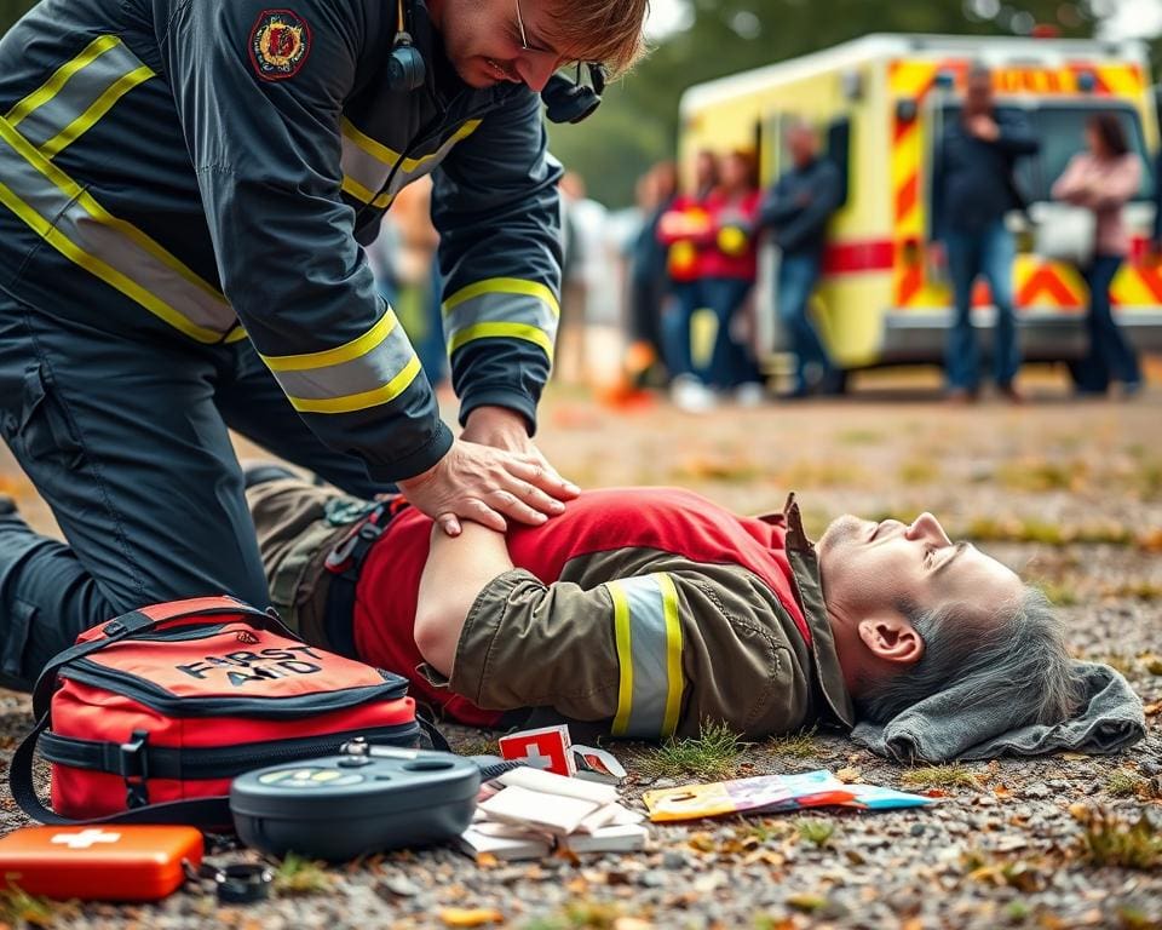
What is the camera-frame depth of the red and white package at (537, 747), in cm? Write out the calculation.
Opposite edges: (499, 750), (572, 750)
True span parallel to the image plane ≈ 13.8 cm
Span in the image = 572 − 499 = 73 px
Focal length ≈ 1660 px
Depth = focal length × true span ÷ span in the image = 1660 × 13.8 ÷ 73 = 313.8 cm
